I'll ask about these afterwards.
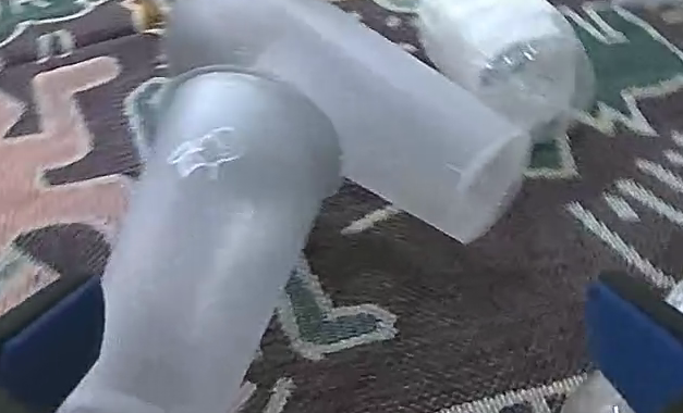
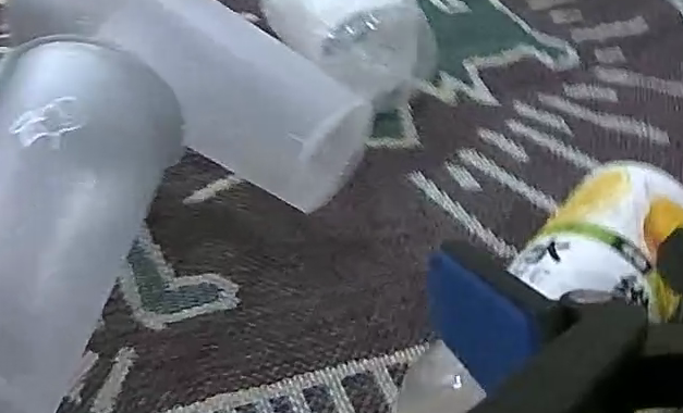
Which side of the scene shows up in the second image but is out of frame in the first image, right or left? right
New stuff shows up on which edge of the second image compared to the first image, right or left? right
